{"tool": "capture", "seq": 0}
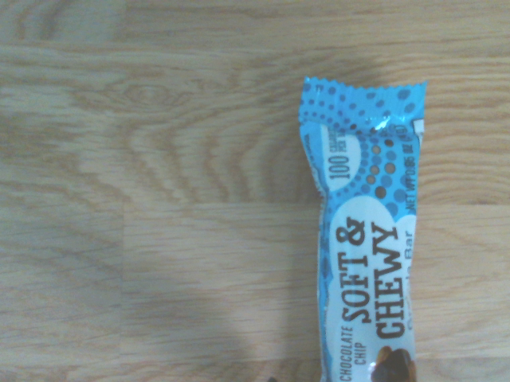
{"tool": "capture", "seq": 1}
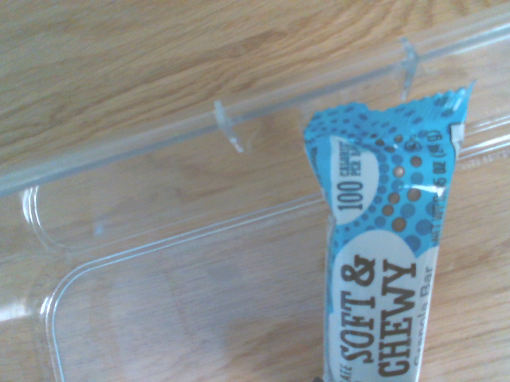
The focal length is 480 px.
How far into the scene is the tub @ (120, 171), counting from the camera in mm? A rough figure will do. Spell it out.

One hundred ninety-four millimetres.

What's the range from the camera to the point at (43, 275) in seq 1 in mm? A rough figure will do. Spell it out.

One hundred ninety-four millimetres.

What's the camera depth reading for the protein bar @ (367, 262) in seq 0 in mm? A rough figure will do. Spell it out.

One hundred thirty-nine millimetres.

